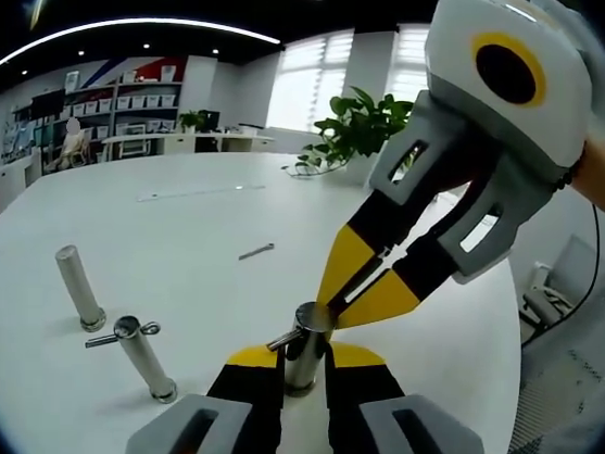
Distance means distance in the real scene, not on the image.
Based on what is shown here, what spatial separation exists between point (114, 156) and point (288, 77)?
10.842 feet

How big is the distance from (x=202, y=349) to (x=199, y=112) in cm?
389.7

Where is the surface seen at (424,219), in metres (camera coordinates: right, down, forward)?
(0.331, -0.024, 0.565)

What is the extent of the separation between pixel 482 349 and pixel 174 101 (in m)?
5.379

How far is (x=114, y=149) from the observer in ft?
9.026

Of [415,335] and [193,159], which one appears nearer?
[415,335]

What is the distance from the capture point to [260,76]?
3997mm

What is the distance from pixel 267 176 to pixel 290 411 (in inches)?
24.14

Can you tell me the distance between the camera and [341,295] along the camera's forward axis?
0.106 m

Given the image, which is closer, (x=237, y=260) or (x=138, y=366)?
(x=138, y=366)

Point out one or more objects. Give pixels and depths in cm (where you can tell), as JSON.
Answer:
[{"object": "loose cotter pin", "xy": [254, 252], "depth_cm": 25.9}, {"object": "bare pin", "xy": [78, 288]}, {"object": "upright metal pin", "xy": [306, 331], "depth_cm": 9.1}]

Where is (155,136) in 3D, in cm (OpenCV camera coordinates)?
(-184.5, -118.9, 232.5)

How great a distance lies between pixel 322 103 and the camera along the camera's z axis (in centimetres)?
303.7

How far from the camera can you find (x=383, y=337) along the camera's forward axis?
171mm

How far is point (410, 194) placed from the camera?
9.4 cm

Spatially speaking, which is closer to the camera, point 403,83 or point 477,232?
point 477,232

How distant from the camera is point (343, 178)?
33.40 inches

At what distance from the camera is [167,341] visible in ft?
0.418
